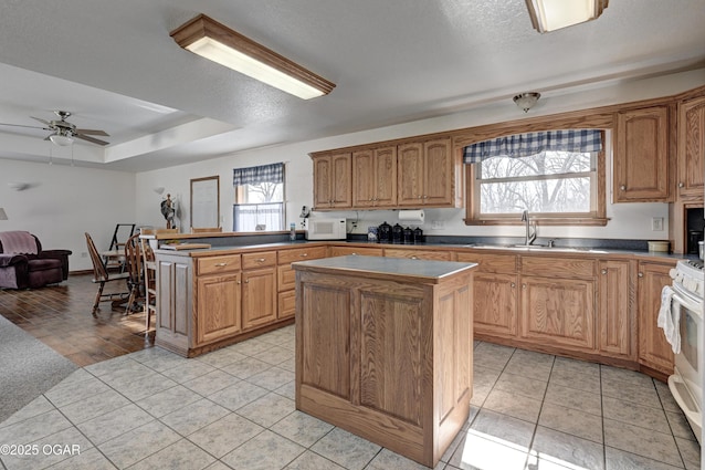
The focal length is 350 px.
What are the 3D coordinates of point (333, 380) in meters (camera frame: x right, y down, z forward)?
(-0.11, 0.82, 1.96)

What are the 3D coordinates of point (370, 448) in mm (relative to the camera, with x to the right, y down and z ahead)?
(92, 1086, 1782)

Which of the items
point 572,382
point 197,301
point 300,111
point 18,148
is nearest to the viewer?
point 572,382

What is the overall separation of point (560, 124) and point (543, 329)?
186 cm

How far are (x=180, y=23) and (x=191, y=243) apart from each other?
2.01 m

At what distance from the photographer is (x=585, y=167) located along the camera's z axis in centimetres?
338

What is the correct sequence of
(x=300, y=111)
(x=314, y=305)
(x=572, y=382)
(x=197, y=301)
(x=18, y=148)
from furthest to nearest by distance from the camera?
(x=18, y=148)
(x=300, y=111)
(x=197, y=301)
(x=572, y=382)
(x=314, y=305)

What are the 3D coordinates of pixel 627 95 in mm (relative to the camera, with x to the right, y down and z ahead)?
(2401, -1218, 3067)

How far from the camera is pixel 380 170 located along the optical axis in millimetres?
4271

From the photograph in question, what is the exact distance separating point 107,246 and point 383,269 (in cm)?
858

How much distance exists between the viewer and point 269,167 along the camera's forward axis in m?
5.75

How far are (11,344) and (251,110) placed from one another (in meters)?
3.19

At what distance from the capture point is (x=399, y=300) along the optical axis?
67.9 inches

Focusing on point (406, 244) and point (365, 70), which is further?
point (406, 244)

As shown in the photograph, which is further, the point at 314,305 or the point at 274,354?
the point at 274,354

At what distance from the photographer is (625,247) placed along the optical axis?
3.14 m

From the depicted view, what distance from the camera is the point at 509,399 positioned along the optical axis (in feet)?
7.46

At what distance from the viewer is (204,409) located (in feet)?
7.11

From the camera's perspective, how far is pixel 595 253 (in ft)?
9.29

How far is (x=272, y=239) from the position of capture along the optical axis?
4.53m

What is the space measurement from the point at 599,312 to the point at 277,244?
304 centimetres

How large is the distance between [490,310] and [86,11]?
3678 mm

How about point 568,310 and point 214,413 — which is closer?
point 214,413
